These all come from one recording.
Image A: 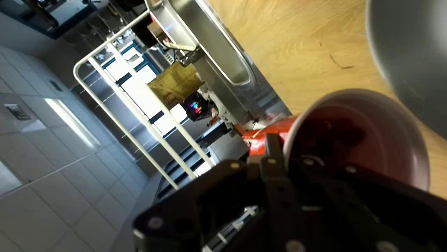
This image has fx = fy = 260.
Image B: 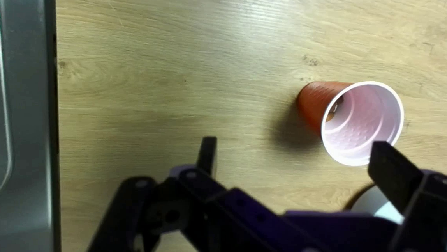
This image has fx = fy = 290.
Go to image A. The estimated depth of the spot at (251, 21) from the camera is 0.49 metres.
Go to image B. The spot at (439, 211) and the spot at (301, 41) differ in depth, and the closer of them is the spot at (439, 211).
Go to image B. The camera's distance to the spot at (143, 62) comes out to 0.39 metres.
